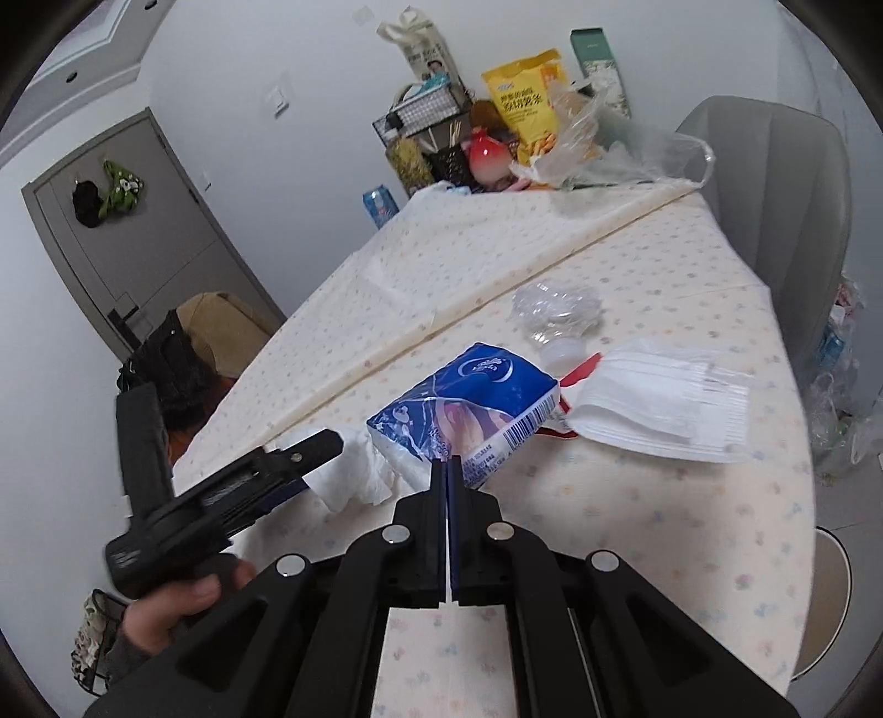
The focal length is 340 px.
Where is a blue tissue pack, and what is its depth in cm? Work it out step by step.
Position in the image: (483, 405)
Edge pixels: (397, 472), (539, 369)
Size in the image = sqrt((539 - 397)^2 + (472 - 369)^2) = 175 px
Real size: about 7.9 cm
Distance = focal length * real size / size in the image = 340 * 7.9 / 175 = 15.3 cm
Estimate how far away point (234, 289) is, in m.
1.606
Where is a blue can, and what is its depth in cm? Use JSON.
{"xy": [378, 200], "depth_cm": 67.7}
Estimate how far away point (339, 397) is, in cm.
33.6
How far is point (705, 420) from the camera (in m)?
0.129
